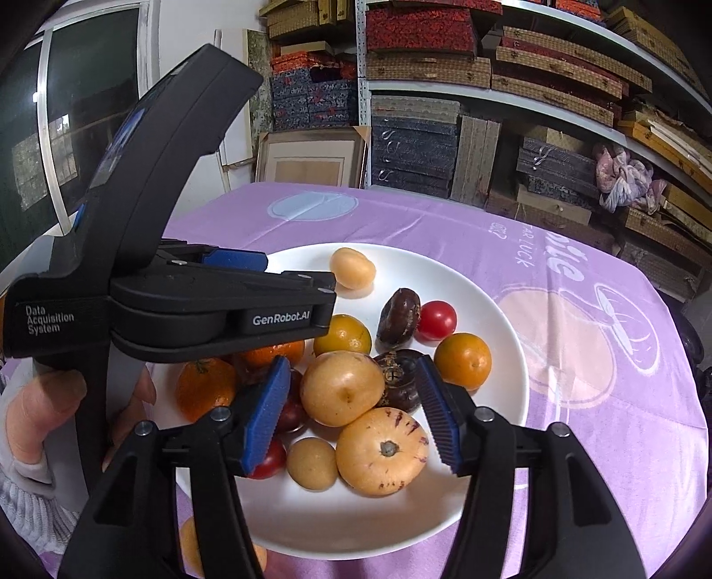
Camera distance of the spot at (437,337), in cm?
19.0 cm
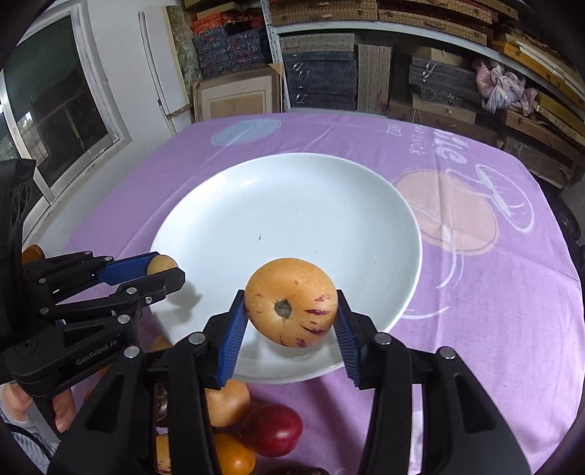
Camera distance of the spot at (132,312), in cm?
9.3 cm
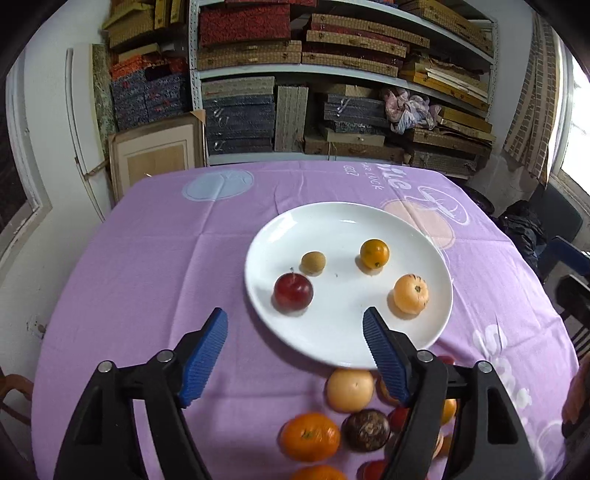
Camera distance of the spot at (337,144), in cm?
117.1 cm
